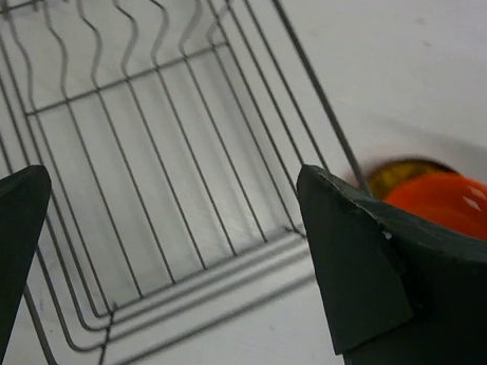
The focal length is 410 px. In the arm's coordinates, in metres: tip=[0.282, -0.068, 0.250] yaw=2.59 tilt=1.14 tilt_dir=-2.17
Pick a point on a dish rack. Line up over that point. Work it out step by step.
Dish rack: pixel (114, 57)
Where the gripper would land: (154, 206)
Offset right in the picture ≈ -0.041 m
Offset up in the picture ≈ 0.147 m
Picture right, in the arm's axes = (cos(yaw), sin(yaw)) = (cos(2.59), sin(2.59)) = (-0.852, 0.524)
Picture up, in the arm's axes = (-sin(yaw), cos(yaw)) = (-0.524, -0.852)
Move = offset right × picture right + offset up × picture up = -0.041 × (-0.852, 0.524) + 0.147 × (-0.524, -0.852) = (-0.042, -0.147) m
Goal = tip + move = (0.282, -0.068) + (-0.042, -0.147) = (0.240, -0.215) m
Length of the move = √((-0.042)² + (-0.147)²) = 0.153 m
Lined up before the move (within 0.02 m)? 0.153 ≥ 0.02, so no
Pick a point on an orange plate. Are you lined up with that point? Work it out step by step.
Orange plate: pixel (454, 202)
Where the gripper would land: (154, 206)
Offset right in the picture ≈ 0.294 m
Offset up in the picture ≈ 0.000 m
Picture right, in the arm's axes = (cos(yaw), sin(yaw)) = (cos(2.59), sin(2.59)) = (-0.852, 0.524)
Picture up, in the arm's axes = (-sin(yaw), cos(yaw)) = (-0.524, -0.852)
Move = offset right × picture right + offset up × picture up = 0.294 × (-0.852, 0.524) + 0.000 × (-0.524, -0.852) = (-0.250, 0.154) m
Goal = tip + move = (0.282, -0.068) + (-0.250, 0.154) = (0.032, 0.086) m
Length of the move = √((-0.250)² + 0.154²) = 0.294 m
Lined up (within 0.02 m)? 0.294 ≥ 0.02, so no
